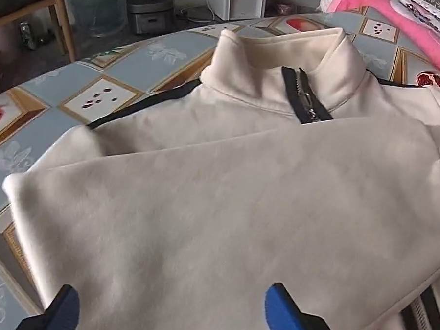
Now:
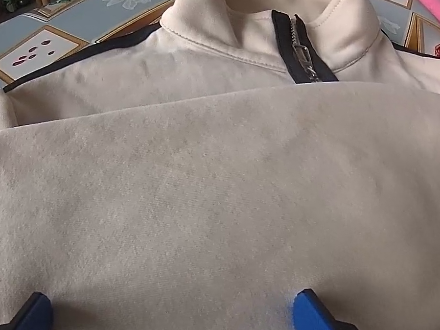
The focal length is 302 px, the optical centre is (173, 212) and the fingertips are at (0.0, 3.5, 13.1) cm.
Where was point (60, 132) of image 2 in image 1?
[144, 161]
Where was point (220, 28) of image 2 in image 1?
[245, 83]
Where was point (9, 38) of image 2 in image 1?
[71, 84]
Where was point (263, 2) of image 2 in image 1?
[275, 56]
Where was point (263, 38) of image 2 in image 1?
[276, 90]
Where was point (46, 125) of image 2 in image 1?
[133, 155]
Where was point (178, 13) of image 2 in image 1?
[214, 73]
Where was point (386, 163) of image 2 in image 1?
[367, 174]
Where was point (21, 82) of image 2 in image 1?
[101, 123]
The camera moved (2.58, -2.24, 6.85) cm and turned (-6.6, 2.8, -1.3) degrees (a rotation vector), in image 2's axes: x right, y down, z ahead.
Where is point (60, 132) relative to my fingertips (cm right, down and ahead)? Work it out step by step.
Same point in image 1: (144, 161)
Lens distortion: too large to triangulate
Depth ≈ 14.0 cm
Right of the camera ≈ -5.6 cm
Down from the camera ≈ -4.0 cm
From the fingertips = (right, down, depth) - fingertips = (-5.6, -4.0, 14.0) - (0.0, 3.5, 13.1) = (-5.6, -7.5, 0.9) cm
Is that point where the fingertips would close? no
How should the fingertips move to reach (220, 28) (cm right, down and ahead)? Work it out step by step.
Same point in image 1: (245, 83)
Lens distortion: too large to triangulate
Depth ≈ 17.3 cm
Right of the camera ≈ 3.2 cm
Down from the camera ≈ -12.3 cm
From the fingertips = (right, down, depth) - fingertips = (3.2, -12.3, 17.3) - (0.0, 3.5, 13.1) = (3.2, -15.8, 4.2) cm
Is that point where the fingertips would close? no
